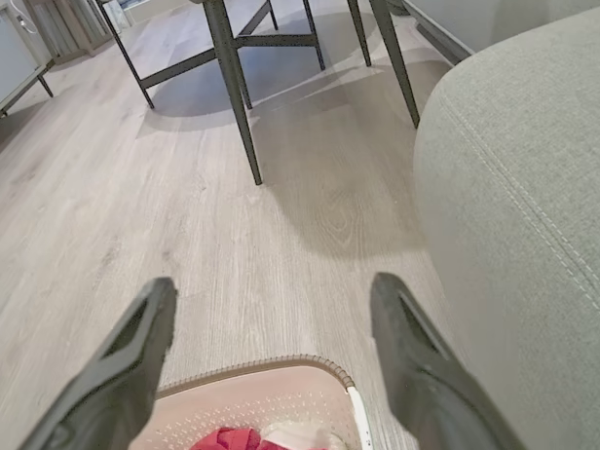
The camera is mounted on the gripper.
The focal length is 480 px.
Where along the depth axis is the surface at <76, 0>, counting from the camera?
I'd say 2.888m.
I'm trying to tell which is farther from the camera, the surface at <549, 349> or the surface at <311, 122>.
It would be the surface at <311, 122>.
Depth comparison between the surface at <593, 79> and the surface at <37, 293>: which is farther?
The surface at <37, 293>, it's more distant.
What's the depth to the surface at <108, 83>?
About 2.344m from the camera.
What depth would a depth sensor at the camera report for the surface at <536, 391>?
I'd estimate 0.325m.
